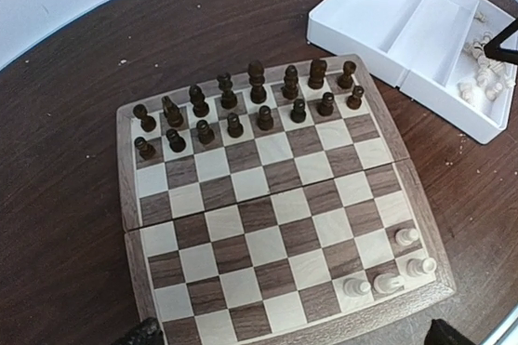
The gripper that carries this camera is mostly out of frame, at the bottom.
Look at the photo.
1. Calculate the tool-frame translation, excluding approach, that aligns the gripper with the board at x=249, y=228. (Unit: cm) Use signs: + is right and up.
[-4.0, -6.4]
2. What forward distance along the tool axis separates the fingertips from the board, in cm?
16.5
